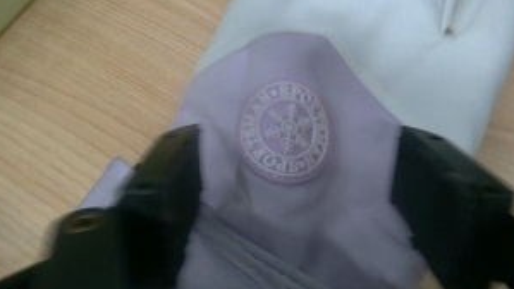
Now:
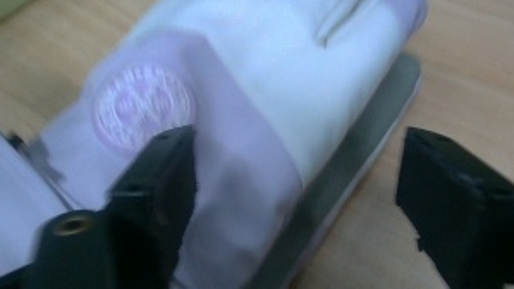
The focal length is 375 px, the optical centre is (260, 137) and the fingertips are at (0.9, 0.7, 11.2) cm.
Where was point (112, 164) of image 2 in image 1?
[276, 196]
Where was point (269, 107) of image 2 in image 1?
[401, 108]
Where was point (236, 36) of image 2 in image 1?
[355, 34]
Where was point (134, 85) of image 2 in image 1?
[275, 109]
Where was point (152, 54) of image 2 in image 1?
[277, 67]
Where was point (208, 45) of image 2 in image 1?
[331, 48]
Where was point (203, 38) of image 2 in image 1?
[324, 40]
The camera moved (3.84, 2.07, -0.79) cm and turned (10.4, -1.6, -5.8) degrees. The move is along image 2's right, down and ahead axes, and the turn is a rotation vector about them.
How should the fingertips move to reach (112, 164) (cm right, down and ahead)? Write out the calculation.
In image 1: (276, 196)
Lens distortion: small
Corrected for the turn = (276, 196) rotated by (-10.4, 1.6, 5.8) degrees = (278, 271)
Disparity in x = 278 - 112 = 166 px
Pixels from centre = 278 - 260 = 18 px
Depth = (focal length · move right - pixels from centre · move ahead) / disparity = (375 · 3.84 - 18 · (-0.79)) / 166 = (1440 - (-14.22)) / 166 = 1454.22 / 166 = 8.8 cm
Right of the camera = (x - centre x) · depth / focal length = (112 - 260) · 8.8 / 375 = -3.5 cm
Down from the camera = (y - centre y) · depth / focal length = (164 - 137) · 8.8 / 375 = 0.6 cm
Offset = (right, down, depth) - fingertips = (-3.5, 0.6, 8.8) - (0.9, 0.7, 11.2) = (-4.4, -0.1, -2.4) cm
If I closed now, would that point be between the fingertips? maybe
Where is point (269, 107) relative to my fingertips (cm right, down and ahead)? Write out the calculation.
In image 1: (401, 108)
Lens distortion: small
Corrected for the turn = (401, 108) rotated by (-10.4, 1.6, 5.8) degrees = (413, 191)
Disparity in x = 413 - 269 = 144 px
Pixels from centre = 413 - 260 = 153 px
Depth = (focal length · move right - pixels from centre · move ahead) / disparity = (375 · 3.84 - 153 · (-0.79)) / 144 = (1440 - (-120.87)) / 144 = 1560.87 / 144 = 10.8 cm
Right of the camera = (x - centre x) · depth / focal length = (269 - 260) · 10.8 / 375 = 0.3 cm
Down from the camera = (y - centre y) · depth / focal length = (107 - 137) · 10.8 / 375 = -0.9 cm
Offset = (right, down, depth) - fingertips = (0.3, -0.9, 10.8) - (0.9, 0.7, 11.2) = (-0.6, -1.6, -0.4) cm
If I closed now, would that point be between the fingertips? maybe
